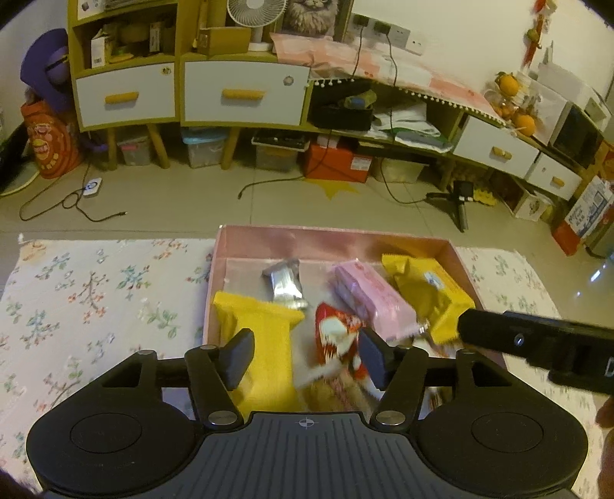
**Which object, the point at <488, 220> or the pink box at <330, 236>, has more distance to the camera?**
The point at <488, 220> is farther.

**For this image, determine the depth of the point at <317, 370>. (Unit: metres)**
Somewhere near 0.209 m.

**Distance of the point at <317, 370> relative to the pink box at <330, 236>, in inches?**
Just about 5.2 in.

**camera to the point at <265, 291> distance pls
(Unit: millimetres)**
Roughly 268 mm.

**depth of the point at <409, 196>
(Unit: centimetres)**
The point at <409, 196> sits about 101.5 cm away.

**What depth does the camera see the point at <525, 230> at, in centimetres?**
Maybe 110.1 cm.

